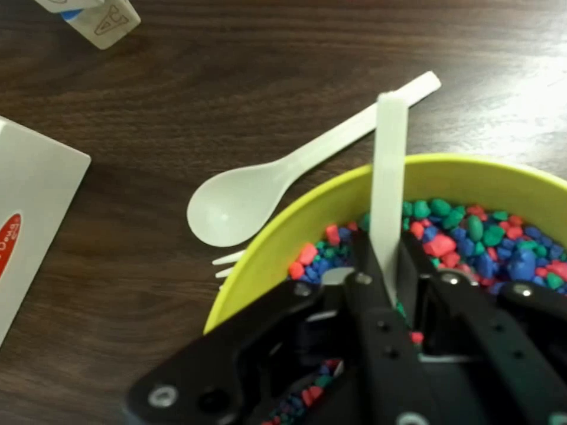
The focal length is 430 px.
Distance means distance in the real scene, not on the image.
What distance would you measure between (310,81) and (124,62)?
0.352ft

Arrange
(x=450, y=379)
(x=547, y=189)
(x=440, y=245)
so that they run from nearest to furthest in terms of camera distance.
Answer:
(x=450, y=379) → (x=547, y=189) → (x=440, y=245)

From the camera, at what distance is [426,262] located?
5.43 inches

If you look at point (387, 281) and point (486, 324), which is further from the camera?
point (387, 281)

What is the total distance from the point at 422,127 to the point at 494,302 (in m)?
0.12

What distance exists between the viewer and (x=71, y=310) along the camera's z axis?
9.30 inches

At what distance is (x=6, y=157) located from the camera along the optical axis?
0.19m

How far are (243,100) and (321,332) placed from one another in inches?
6.01

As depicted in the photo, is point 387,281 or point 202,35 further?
point 202,35

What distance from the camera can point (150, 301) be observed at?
0.755ft

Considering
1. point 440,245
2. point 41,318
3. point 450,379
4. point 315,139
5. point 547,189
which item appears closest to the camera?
point 450,379

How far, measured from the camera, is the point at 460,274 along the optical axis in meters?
0.13

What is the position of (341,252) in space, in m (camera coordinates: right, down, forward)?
(0.025, 0.018, 0.188)

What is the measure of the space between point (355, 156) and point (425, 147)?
0.04m

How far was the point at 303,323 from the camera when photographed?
115mm

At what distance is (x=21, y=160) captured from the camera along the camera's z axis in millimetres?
200

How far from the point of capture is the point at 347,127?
218mm

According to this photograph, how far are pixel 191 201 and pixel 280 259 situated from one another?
0.223ft

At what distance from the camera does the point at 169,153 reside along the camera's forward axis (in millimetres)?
239

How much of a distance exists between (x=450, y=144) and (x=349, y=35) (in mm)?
80

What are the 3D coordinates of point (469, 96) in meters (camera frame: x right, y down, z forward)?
(0.095, -0.059, 0.218)

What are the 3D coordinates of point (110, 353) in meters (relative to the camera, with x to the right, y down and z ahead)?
(-0.090, 0.074, 0.230)

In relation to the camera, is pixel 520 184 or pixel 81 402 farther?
pixel 81 402
